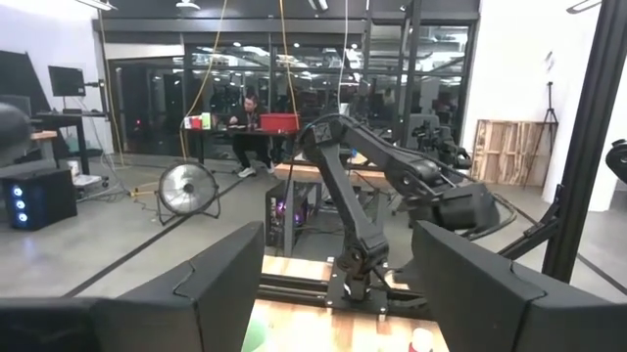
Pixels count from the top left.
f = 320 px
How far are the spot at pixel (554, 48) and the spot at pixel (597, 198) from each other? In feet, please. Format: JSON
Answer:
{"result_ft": 6.1}
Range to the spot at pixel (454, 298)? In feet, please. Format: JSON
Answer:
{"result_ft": 0.3}
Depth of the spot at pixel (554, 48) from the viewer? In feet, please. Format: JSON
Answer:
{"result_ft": 12.4}
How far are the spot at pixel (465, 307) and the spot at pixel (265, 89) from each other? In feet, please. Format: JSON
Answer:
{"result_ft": 15.2}
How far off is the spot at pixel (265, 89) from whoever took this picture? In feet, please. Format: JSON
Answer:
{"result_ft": 14.7}
